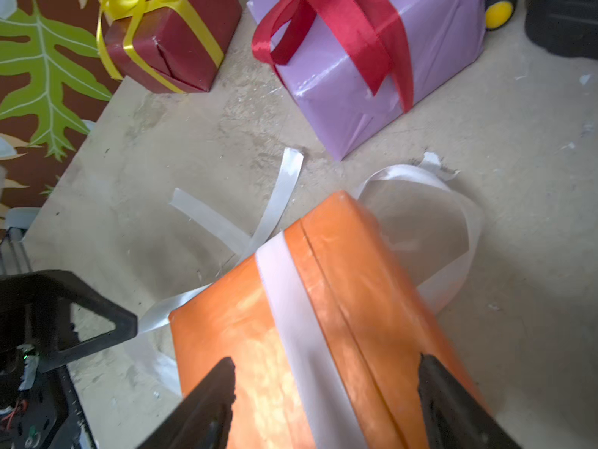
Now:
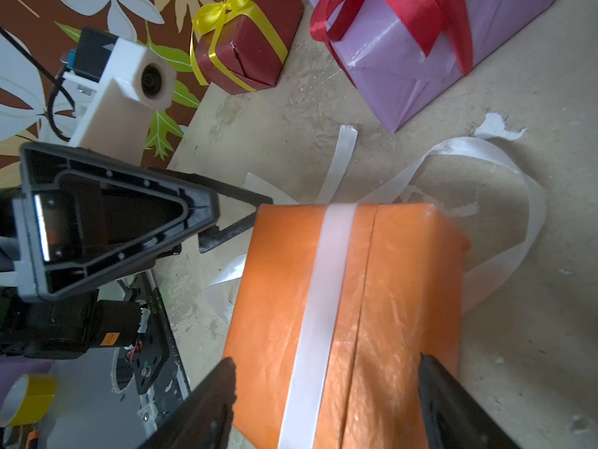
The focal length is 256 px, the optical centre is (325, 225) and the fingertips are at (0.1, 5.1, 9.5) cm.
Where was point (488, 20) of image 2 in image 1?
[427, 67]
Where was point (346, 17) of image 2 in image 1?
[292, 41]
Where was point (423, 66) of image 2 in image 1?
[369, 102]
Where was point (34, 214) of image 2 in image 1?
out of view
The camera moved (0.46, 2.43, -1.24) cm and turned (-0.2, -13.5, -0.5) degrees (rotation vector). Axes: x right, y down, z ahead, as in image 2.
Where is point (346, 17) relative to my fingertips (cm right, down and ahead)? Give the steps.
In image 1: (292, 41)
Lens distortion: small, but non-square pixels can throw off triangulation
Estimated depth ≈ 18.6 cm
Right of the camera ≈ 1.5 cm
Down from the camera ≈ -14.1 cm
From the fingertips = (right, down, depth) - fingertips = (1.5, -14.1, 18.6) - (0.1, 5.1, 9.5) = (1.4, -19.2, 9.1) cm
Would the fingertips close on that exact spot? no
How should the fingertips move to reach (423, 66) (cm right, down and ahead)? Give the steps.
In image 1: (369, 102)
Lens distortion: small, but non-square pixels can throw off triangulation
Estimated depth ≈ 18.8 cm
Right of the camera ≈ 7.2 cm
Down from the camera ≈ -10.9 cm
From the fingertips = (right, down, depth) - fingertips = (7.2, -10.9, 18.8) - (0.1, 5.1, 9.5) = (7.1, -16.0, 9.3) cm
Would the fingertips close on that exact spot? no
